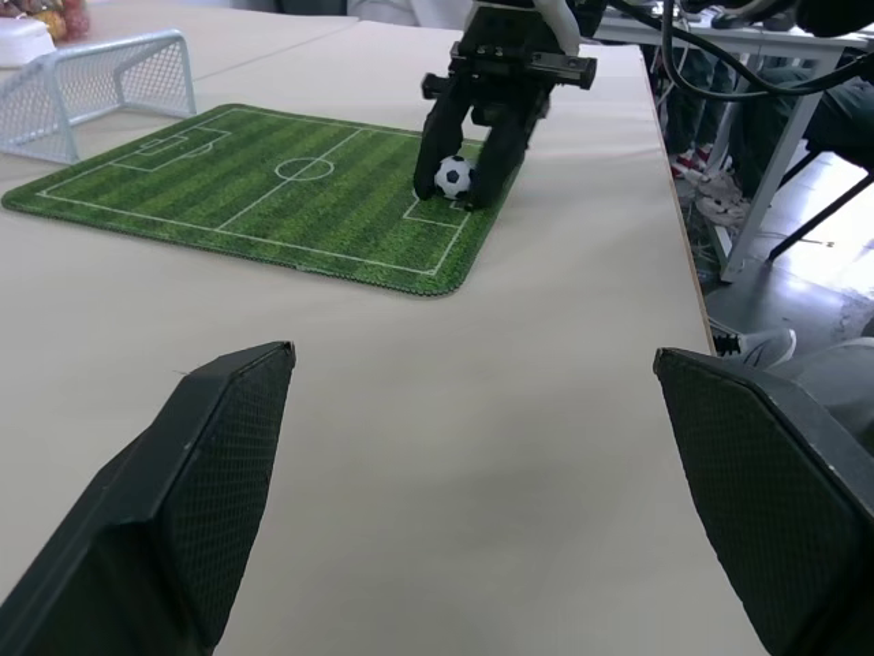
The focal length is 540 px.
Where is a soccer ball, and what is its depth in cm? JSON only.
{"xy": [454, 178], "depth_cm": 28.1}
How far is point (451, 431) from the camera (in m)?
0.16
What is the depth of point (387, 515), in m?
0.13
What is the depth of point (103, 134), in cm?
33.7
